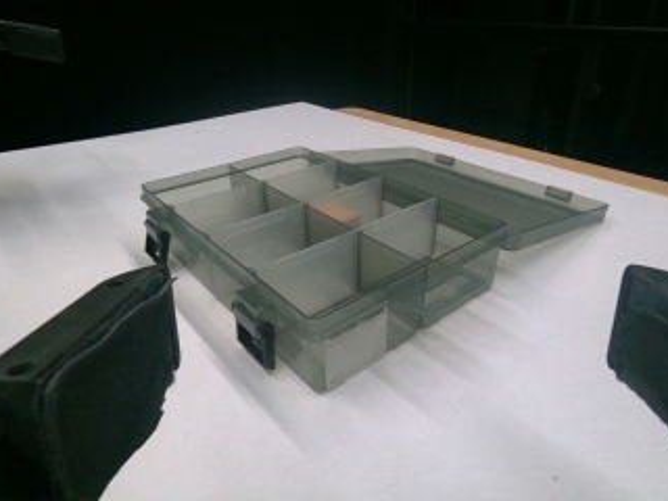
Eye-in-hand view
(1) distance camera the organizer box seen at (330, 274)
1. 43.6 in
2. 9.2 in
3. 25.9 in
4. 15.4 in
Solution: 2. 9.2 in
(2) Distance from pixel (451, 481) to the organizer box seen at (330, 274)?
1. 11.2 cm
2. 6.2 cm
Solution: 1. 11.2 cm
